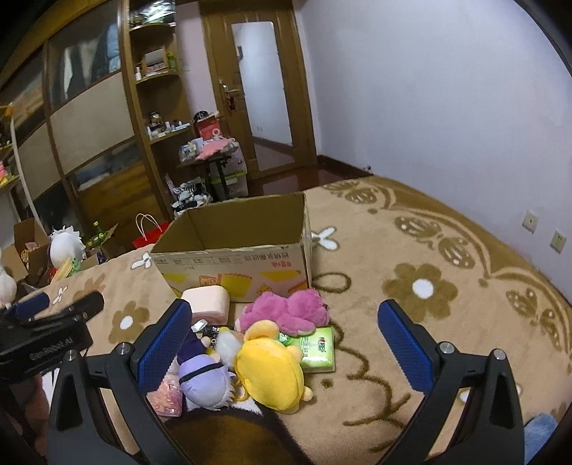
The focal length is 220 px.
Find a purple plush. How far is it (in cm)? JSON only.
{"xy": [203, 379], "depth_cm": 19.4}
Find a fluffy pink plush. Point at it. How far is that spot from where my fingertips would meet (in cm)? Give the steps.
Where the fingertips would meet: at (287, 298), depth ~ 12.9 cm
Fluffy pink plush: at (286, 311), depth ~ 26.1 cm
Ahead = object depth - fingertip depth = 26.1 - 12.9 = 13.2 cm
Right of the fingertips ~ -0.1 cm
Down from the fingertips ~ 5.4 cm
Straight-line distance = sqrt(ahead**2 + right**2 + down**2) = sqrt(13.2**2 + (-0.1)**2 + 5.4**2) = 14.3 cm
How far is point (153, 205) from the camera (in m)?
1.354
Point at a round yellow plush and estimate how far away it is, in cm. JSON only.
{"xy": [271, 372], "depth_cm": 17.8}
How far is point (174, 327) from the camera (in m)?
0.085
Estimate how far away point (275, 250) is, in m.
0.264
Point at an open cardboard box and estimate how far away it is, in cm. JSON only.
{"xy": [235, 264], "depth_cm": 28.4}
